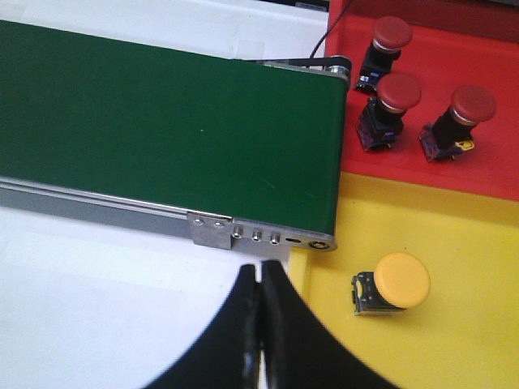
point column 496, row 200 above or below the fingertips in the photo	Above.
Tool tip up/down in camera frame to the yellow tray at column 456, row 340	Down.
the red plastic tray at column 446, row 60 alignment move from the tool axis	Right by 8.4 in, then up by 1.7 in.
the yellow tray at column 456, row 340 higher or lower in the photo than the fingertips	Lower.
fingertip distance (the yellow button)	7.2 in.
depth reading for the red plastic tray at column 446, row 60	18.3 in.
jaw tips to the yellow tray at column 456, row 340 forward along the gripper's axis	6.5 in.
